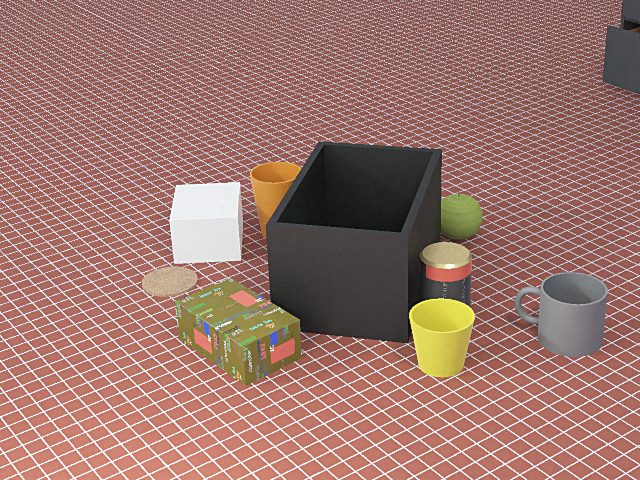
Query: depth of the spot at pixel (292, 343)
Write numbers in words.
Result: One hundred fifty-six centimetres
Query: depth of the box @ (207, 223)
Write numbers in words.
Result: One hundred eighty centimetres
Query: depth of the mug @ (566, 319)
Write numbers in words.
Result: One hundred fifty-three centimetres
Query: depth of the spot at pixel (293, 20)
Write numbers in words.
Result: Two hundred ninety-eight centimetres
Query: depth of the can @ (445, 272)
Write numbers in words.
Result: One hundred fifty-eight centimetres
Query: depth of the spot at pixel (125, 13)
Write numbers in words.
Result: Three hundred nine centimetres
